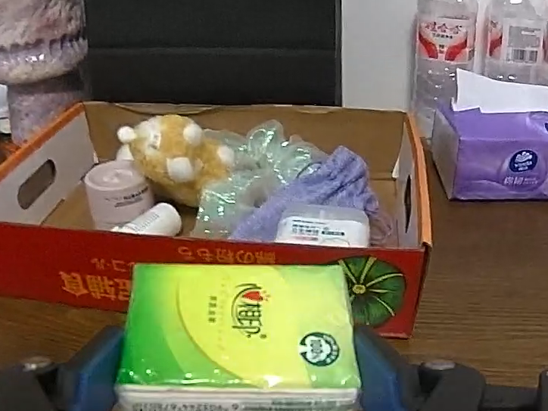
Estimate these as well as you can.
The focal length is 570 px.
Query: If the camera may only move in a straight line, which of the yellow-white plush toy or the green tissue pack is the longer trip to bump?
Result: the yellow-white plush toy
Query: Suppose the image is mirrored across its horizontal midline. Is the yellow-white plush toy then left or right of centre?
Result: left
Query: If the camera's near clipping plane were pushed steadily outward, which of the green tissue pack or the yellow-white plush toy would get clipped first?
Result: the green tissue pack
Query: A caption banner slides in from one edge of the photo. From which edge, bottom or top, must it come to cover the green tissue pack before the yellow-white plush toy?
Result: bottom
